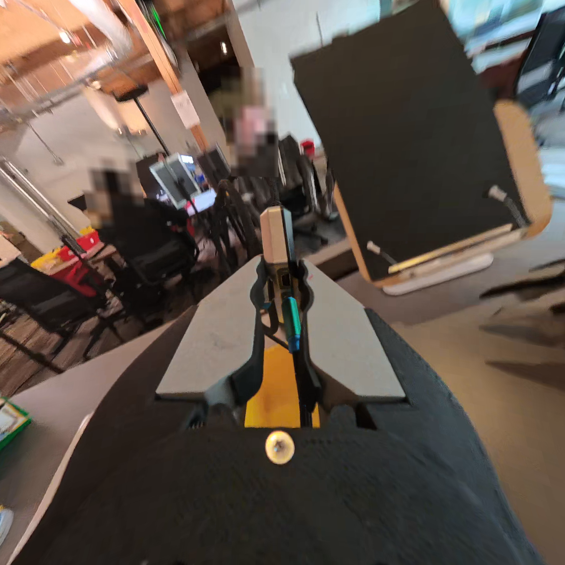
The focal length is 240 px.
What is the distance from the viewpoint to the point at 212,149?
162.6 centimetres

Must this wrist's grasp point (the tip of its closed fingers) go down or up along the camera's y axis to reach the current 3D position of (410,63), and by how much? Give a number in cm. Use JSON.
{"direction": "up", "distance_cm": 38.0}

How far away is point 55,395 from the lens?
701 millimetres

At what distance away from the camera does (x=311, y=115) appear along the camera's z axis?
1.463ft

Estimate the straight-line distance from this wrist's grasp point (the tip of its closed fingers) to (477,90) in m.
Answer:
0.532

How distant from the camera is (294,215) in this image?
218.0 cm

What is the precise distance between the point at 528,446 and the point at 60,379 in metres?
1.107

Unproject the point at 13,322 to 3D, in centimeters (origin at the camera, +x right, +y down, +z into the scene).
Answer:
(-463.3, 69.8, 409.0)

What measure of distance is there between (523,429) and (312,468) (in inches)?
15.90

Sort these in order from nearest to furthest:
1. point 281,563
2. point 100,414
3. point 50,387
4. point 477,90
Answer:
point 281,563 → point 100,414 → point 477,90 → point 50,387

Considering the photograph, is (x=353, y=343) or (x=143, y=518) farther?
(x=353, y=343)

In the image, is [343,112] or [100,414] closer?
[100,414]

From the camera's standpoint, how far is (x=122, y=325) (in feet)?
8.299

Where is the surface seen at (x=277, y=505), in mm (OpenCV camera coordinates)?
(-1, 40, 42)

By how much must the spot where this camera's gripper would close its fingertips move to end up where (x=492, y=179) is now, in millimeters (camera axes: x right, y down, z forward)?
(367, -165, 262)

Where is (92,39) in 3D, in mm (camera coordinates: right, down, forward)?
(-2874, -3671, 3586)

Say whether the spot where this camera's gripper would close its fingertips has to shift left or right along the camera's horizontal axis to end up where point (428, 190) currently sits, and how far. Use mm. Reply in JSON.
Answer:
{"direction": "right", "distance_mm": 263}

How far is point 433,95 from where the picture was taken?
0.421 meters

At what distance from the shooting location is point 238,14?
488.0 centimetres

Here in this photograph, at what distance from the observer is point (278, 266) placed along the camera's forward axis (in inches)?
4.98

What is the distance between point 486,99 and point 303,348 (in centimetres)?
58.6

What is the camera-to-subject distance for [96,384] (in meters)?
0.666

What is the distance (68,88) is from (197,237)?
126.02 inches

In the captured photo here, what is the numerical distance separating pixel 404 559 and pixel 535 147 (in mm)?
618

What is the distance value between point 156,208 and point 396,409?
2161 millimetres

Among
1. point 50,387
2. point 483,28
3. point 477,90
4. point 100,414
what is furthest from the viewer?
point 483,28

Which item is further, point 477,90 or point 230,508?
point 477,90
